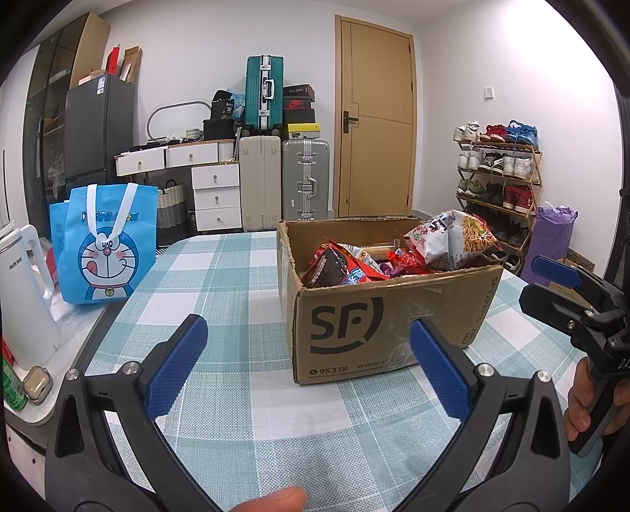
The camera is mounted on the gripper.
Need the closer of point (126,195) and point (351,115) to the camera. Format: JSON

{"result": "point (126,195)"}

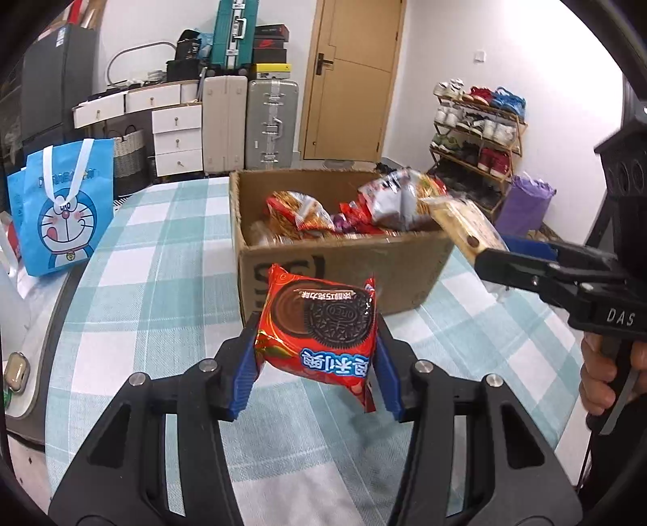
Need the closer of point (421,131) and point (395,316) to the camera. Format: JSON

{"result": "point (395,316)"}

